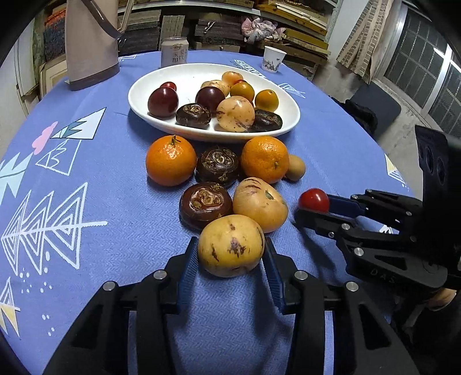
Prompt: Assuming the speckled tan fruit located at (231, 242) and the paper cup were identical in real size, which would cover more pixels, the speckled tan fruit located at (231, 242) or the paper cup?
Response: The speckled tan fruit.

Prompt: Considering only the paper cup and the speckled tan fruit located at (231, 242), is the paper cup in the background or the foreground?
Response: The background.

Prompt: With y measured upward from the image's bottom edge, is the y of the speckled tan fruit located at (231, 242) less than the y of the paper cup?
Response: Yes.

